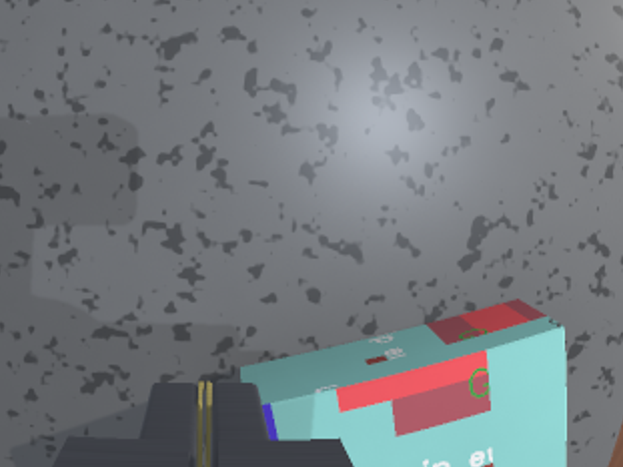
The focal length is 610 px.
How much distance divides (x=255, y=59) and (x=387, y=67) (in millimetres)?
44

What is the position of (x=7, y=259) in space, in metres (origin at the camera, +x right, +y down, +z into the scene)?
(-0.103, 0.009, 0.187)

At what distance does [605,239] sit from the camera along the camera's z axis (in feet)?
0.705

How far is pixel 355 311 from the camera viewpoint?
0.674 feet

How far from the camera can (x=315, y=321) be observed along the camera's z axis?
0.670 ft

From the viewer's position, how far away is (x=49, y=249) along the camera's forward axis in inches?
7.43

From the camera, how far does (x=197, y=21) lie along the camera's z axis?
18.4 centimetres

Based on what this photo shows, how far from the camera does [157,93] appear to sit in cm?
18.6

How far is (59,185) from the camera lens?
0.610ft

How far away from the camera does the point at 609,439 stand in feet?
0.753

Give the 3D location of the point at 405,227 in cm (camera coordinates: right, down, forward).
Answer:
(3.2, -0.2, 20.3)
